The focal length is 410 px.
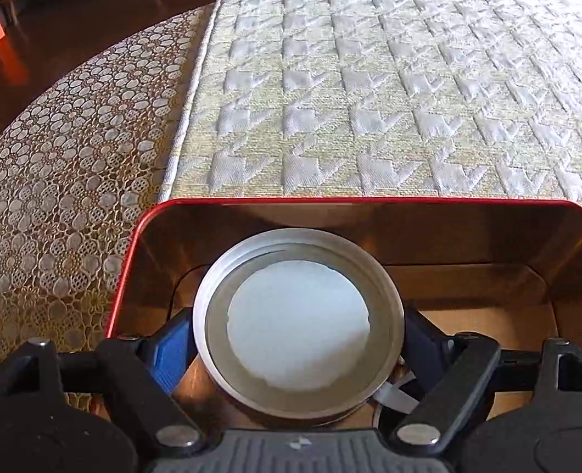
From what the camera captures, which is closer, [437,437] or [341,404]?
[437,437]

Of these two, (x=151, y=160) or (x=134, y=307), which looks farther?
(x=151, y=160)

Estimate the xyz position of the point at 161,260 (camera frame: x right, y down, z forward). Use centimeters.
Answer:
(-5.2, 1.0, 16.0)

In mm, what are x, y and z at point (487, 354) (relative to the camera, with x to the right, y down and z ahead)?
(46, 28, 87)

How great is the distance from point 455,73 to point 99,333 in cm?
29.6

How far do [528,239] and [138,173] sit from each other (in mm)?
226

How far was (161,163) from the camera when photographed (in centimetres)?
25.4

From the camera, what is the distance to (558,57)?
294 millimetres

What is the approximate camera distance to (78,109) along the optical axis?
297 mm

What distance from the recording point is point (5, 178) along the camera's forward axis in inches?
10.34

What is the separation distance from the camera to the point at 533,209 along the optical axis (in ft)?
0.461

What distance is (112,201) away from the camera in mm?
240

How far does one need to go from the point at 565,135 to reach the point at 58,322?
0.347 m

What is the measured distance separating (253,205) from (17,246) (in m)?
0.185

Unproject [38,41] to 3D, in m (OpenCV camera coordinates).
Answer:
(-1.095, -0.821, 1.380)

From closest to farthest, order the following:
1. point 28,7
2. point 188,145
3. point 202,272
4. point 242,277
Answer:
point 242,277
point 202,272
point 188,145
point 28,7

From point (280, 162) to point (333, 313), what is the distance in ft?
0.407

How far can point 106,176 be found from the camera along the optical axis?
25.3 cm

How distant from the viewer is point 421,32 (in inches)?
12.32

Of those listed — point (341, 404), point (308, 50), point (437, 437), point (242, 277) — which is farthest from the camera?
point (308, 50)

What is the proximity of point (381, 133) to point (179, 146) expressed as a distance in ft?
0.422

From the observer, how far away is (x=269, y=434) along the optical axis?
64 millimetres

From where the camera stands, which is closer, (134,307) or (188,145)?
(134,307)
